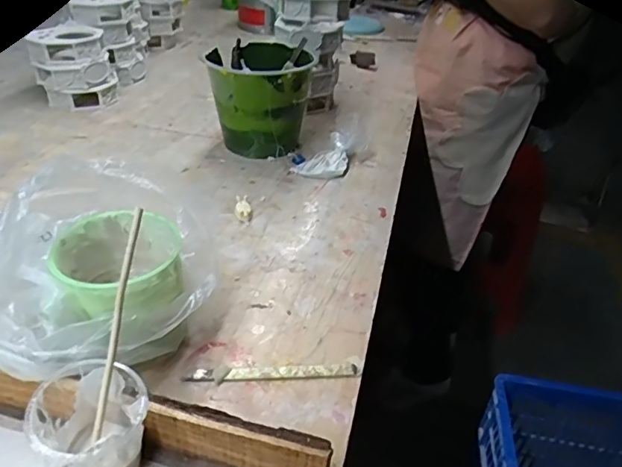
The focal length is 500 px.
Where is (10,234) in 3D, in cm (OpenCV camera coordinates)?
(-22.6, 0.1, 37.5)

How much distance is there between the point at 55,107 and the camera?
0.827 metres

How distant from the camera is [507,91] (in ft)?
2.883

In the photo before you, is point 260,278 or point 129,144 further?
point 129,144

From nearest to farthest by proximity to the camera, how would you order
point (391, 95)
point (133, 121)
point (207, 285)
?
point (207, 285)
point (133, 121)
point (391, 95)

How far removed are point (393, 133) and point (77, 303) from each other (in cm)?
59.0

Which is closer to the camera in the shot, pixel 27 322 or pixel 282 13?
pixel 27 322

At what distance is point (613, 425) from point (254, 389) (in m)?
0.889

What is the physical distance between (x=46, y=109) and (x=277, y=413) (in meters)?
0.688

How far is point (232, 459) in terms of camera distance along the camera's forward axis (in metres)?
0.344

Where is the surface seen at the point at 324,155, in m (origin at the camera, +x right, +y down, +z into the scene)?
(0.020, -0.114, 0.731)

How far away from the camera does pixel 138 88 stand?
92.3 centimetres

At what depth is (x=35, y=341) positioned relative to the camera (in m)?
0.348

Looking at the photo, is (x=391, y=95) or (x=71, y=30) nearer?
(x=71, y=30)

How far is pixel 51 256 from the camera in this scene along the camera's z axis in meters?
0.378

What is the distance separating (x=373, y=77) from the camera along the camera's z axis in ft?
3.341

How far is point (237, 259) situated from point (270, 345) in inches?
4.99

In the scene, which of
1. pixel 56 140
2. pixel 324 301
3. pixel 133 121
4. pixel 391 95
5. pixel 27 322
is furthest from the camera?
pixel 391 95

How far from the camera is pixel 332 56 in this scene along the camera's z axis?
0.832m

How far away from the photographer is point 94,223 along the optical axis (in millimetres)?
431

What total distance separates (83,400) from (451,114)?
0.809 metres

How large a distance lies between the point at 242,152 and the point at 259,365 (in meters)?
0.387

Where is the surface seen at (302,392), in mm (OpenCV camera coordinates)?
(-7, 132, 413)
